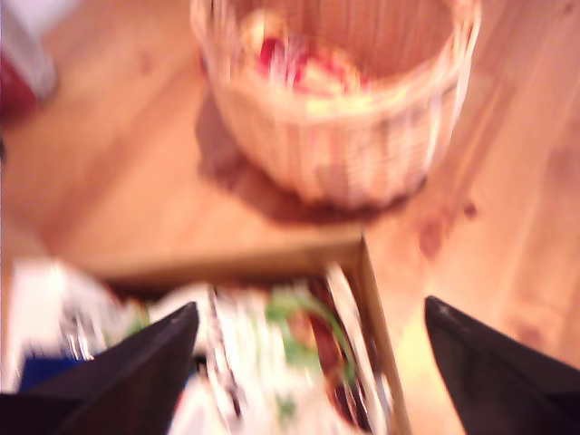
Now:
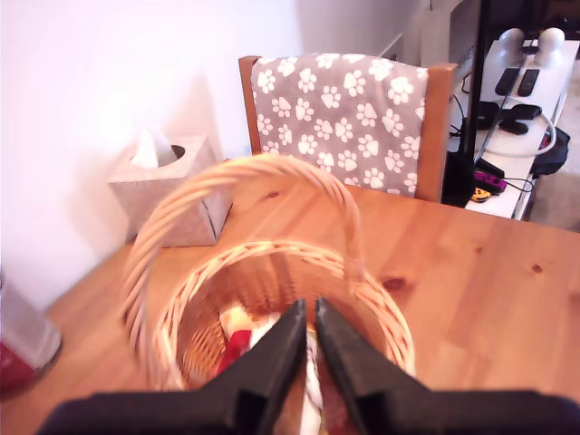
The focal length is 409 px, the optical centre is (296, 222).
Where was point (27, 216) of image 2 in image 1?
out of view
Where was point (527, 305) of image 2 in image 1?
[549, 46]
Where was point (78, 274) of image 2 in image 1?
[61, 11]
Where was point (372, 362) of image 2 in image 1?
on the gripper
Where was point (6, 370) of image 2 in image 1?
[7, 87]
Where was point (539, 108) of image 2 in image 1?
out of view
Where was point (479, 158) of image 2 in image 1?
out of view
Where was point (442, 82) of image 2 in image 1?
out of view
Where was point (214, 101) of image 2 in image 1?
out of view
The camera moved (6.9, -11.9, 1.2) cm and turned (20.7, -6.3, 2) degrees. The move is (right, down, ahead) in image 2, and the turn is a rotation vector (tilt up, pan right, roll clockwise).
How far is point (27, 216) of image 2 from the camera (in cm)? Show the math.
In image 1: out of view, so can't triangulate
Estimated depth ≈ 48.1 cm
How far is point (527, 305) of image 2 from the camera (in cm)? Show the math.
In image 1: (549, 46)
Lens distortion: small
Corrected for the turn = (549, 46) rotated by (-20.7, 6.3, -2) degrees = (586, 188)
Shift in y = 188 − 305 = -117 px
Pixels from centre = 188 − 222 = -34 px
Depth = (focal length × move down − pixels from centre × move ahead) ÷ shift = (409 × (-11.9) − (-34) × 1.2) ÷ (-117) = (-4867.1 − (-40.8)) ÷ (-117) = -4826.3 ÷ (-117) = 41.3 cm
